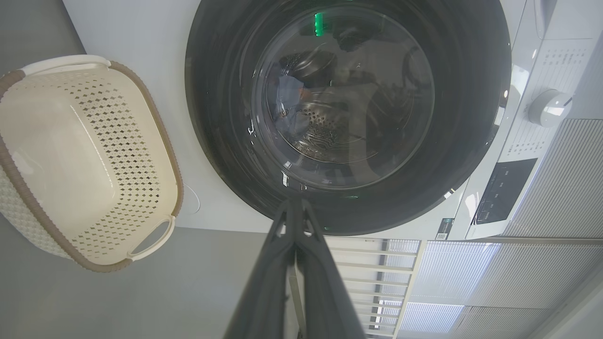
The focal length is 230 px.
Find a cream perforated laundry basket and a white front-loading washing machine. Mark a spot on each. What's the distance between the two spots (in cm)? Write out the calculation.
Cream perforated laundry basket: at (91, 181), depth ≈ 41.5 cm
White front-loading washing machine: at (348, 104), depth ≈ 40.9 cm
Offset in the image plane ≈ 49.7 cm
Depth offset = 41.5 - 40.9 = 0.6 cm
Straight-line distance = sqrt(offset in the image plane^2 + depth offset^2) = sqrt(49.7^2 + 0.6^2) = 49.7 cm
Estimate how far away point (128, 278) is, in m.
0.47
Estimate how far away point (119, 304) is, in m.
0.45
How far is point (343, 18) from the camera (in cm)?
31.6
